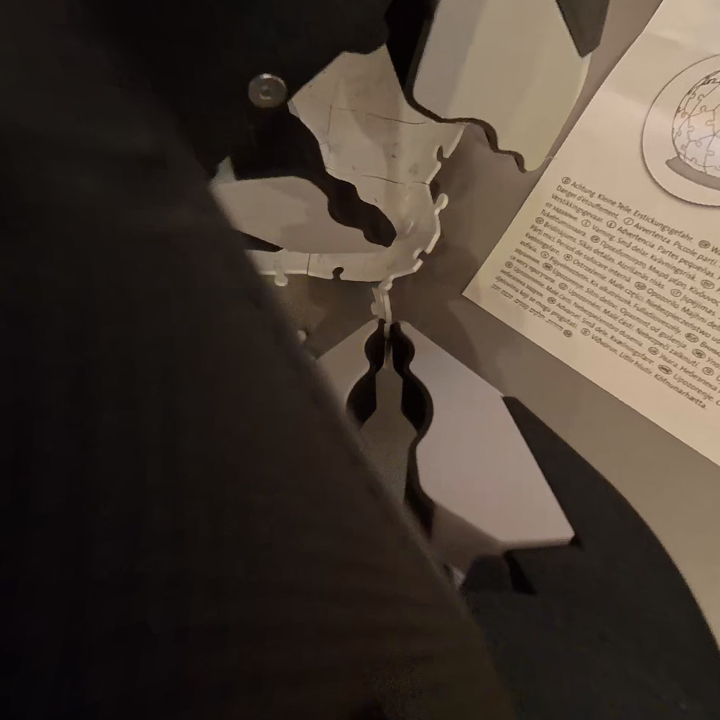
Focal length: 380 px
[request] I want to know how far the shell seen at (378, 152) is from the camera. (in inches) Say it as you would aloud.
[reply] six inches
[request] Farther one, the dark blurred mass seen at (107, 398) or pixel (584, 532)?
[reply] pixel (584, 532)
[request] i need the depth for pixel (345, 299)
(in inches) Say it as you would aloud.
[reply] seven inches
